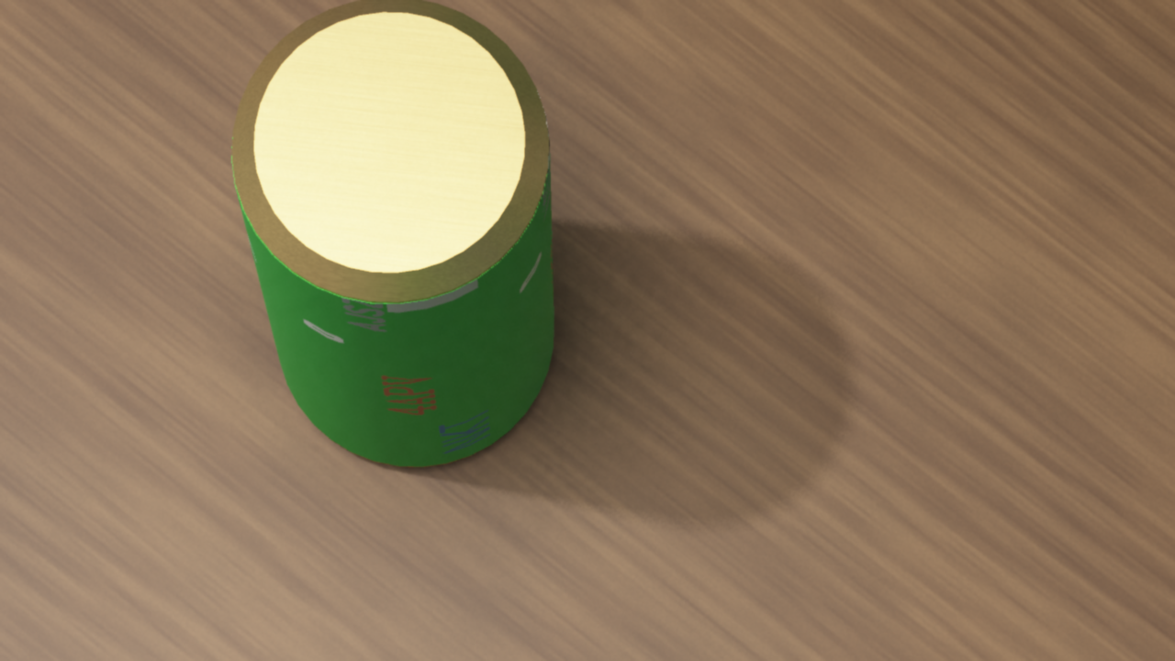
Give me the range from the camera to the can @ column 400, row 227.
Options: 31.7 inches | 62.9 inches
31.7 inches
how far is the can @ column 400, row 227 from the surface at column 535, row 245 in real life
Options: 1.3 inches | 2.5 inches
1.3 inches
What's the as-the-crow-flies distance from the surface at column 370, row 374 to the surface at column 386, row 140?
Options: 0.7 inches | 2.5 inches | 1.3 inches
2.5 inches
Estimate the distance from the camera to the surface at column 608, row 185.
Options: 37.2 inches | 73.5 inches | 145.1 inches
37.2 inches
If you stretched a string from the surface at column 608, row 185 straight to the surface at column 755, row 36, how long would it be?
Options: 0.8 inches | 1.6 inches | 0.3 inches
1.6 inches
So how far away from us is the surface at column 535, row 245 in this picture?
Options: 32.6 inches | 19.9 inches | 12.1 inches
32.6 inches
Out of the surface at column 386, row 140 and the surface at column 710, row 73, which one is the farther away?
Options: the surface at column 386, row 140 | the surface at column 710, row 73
the surface at column 710, row 73
